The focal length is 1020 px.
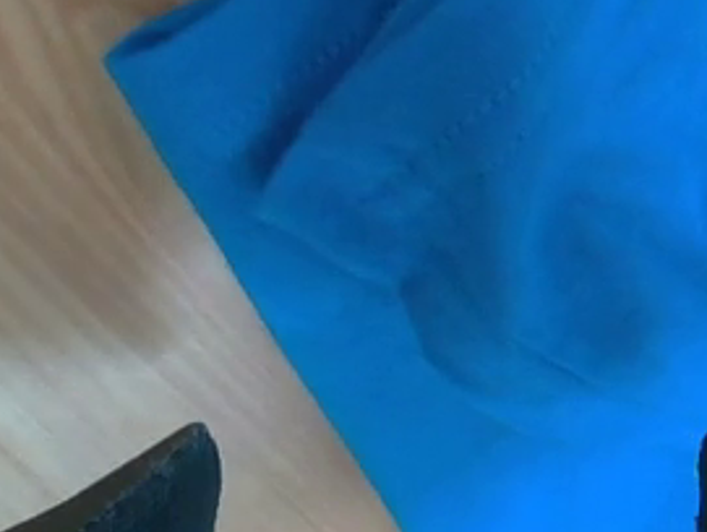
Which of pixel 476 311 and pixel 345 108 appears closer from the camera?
pixel 345 108

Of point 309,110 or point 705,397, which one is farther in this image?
point 705,397

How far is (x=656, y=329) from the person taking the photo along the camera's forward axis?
0.602 ft

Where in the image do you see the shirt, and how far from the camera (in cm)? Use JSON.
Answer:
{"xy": [653, 209], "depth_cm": 17.3}

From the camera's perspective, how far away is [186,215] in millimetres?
156

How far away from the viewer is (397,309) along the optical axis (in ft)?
0.557

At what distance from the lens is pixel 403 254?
162 mm

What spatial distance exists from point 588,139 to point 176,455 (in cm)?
7.9

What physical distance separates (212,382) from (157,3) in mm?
63

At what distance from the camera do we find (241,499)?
0.187m

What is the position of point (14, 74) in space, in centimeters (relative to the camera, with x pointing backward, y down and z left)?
(-13.8, -2.5, 4.4)

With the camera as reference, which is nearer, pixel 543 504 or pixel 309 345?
pixel 309 345

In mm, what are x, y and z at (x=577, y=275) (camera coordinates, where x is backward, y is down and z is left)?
(-173, 2, -39)

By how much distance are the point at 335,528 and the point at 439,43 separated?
10.0 centimetres

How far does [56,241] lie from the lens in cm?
15.1

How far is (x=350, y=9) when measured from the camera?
0.142 metres

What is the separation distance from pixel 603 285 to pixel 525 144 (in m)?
0.035

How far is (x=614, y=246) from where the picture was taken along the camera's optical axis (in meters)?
0.174
